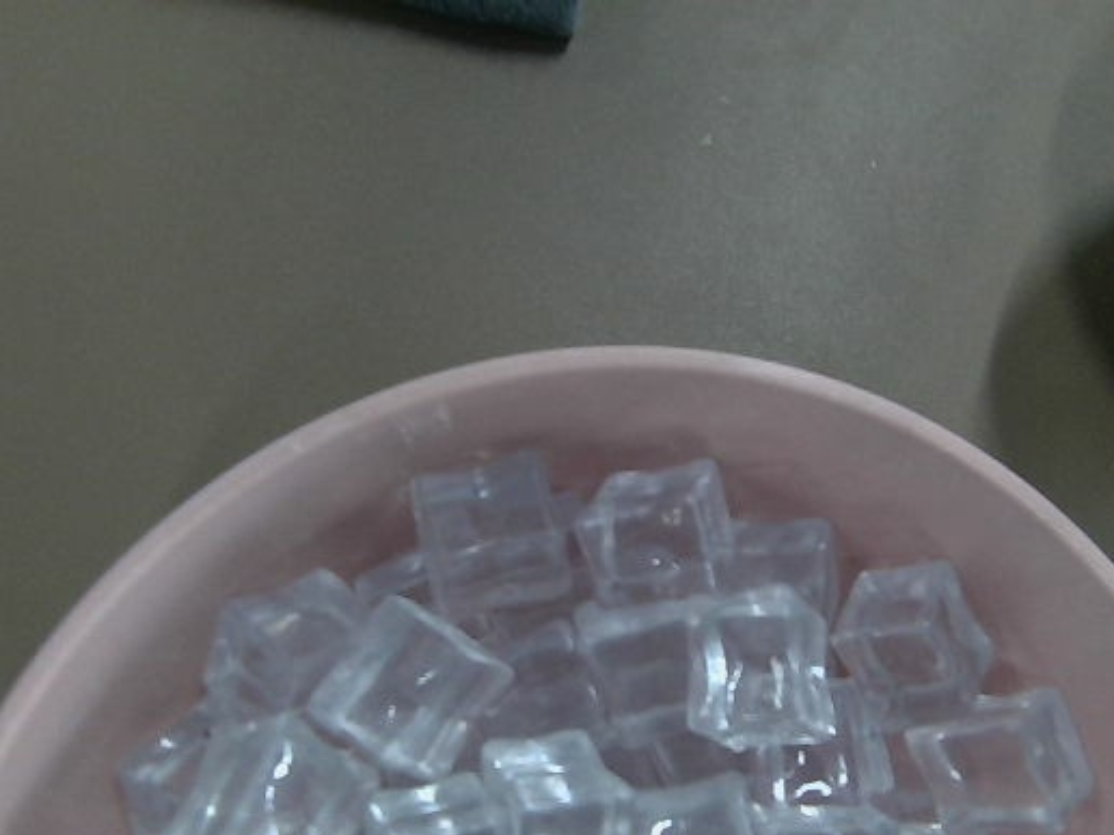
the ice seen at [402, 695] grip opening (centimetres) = 2.4
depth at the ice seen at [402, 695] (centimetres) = 16.7
